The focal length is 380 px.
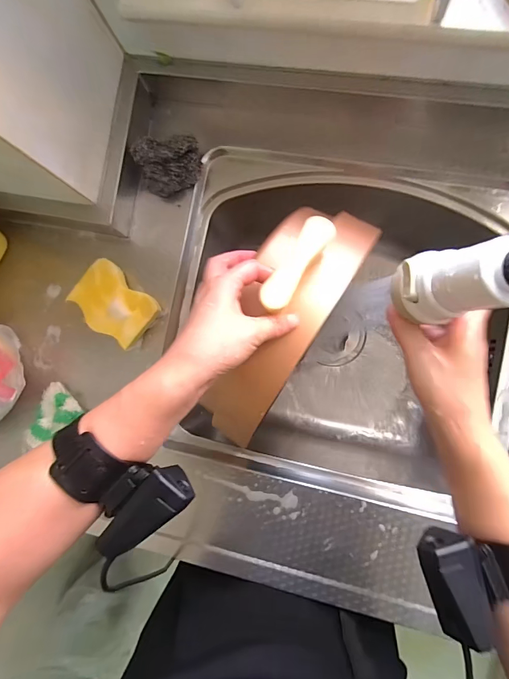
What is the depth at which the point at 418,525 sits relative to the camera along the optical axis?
1.431 ft

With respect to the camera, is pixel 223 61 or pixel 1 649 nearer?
pixel 223 61

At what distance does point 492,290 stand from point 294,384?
0.47 m

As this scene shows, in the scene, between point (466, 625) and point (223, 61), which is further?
point (223, 61)

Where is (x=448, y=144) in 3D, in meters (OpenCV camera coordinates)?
(0.346, -0.346, 0.683)

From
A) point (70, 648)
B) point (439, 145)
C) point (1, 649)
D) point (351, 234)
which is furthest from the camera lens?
point (70, 648)

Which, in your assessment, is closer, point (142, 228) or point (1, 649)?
point (142, 228)

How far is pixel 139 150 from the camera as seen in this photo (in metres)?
0.45

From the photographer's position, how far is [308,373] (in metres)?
0.67

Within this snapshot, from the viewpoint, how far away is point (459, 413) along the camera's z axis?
0.879 feet

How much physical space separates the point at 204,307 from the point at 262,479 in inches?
10.82

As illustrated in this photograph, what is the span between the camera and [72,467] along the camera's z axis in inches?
9.70

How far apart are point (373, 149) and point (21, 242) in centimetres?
67.1

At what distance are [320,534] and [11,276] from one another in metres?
0.54

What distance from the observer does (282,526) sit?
1.525 ft

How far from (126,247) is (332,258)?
30.4cm

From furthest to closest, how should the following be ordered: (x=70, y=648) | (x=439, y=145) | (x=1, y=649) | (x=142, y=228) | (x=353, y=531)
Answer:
(x=70, y=648), (x=1, y=649), (x=439, y=145), (x=142, y=228), (x=353, y=531)

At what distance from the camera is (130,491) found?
0.26 metres

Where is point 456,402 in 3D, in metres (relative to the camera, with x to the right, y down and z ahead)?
(0.141, 0.044, 0.268)

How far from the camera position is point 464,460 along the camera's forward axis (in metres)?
0.27

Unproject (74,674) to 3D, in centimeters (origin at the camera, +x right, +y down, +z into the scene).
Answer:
(-46.9, 87.5, 100.4)

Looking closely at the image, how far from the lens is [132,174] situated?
0.49m

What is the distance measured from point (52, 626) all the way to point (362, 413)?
1005 mm
